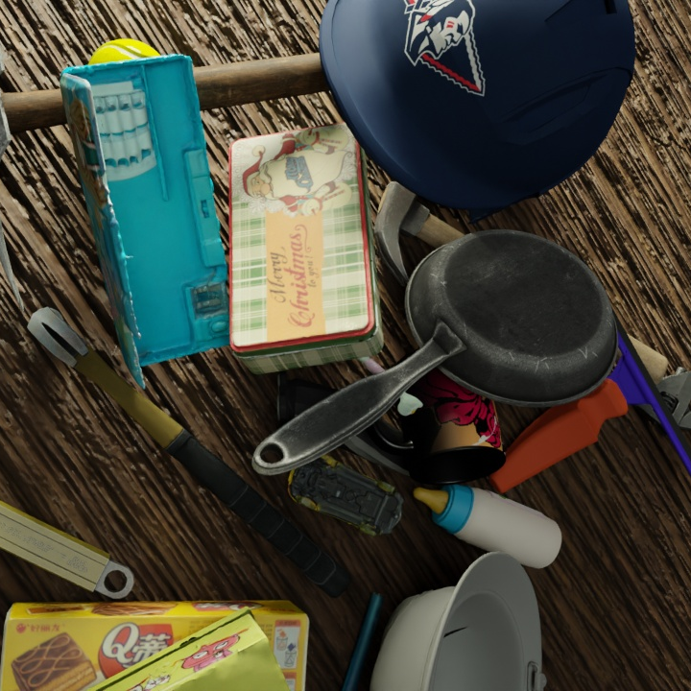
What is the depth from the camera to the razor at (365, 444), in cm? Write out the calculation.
Edges: (278, 393), (411, 451)
True span across the line of sight ~ 12.7 cm
Span in pixels = sqrt((411 - 278)**2 + (451 - 393)**2) = 145 px
Focal length ~ 880 px
Distance = focal length * true span / span in pixels = 880 * 12.7 / 145 = 77.1 cm
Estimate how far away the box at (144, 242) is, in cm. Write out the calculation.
Edges: (85, 64), (142, 388)
True span across the line of sight ~ 23.6 cm
Span in pixels = sqrt((142 - 85)**2 + (388 - 64)**2) = 329 px
Distance = focal length * true span / span in pixels = 880 * 23.6 / 329 = 63.1 cm
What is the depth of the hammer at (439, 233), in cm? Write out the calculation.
Edges: (378, 203), (655, 382)
True span across the line of sight ~ 31.5 cm
Span in pixels = sqrt((655 - 378)**2 + (382 - 203)**2) = 330 px
Distance = focal length * true span / span in pixels = 880 * 31.5 / 330 = 84.0 cm
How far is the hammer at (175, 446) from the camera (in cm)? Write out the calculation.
Edges: (32, 314), (343, 592)
True span across the line of sight ~ 33.1 cm
Span in pixels = sqrt((343 - 32)**2 + (592 - 314)**2) = 417 px
Distance = focal length * true span / span in pixels = 880 * 33.1 / 417 = 69.9 cm
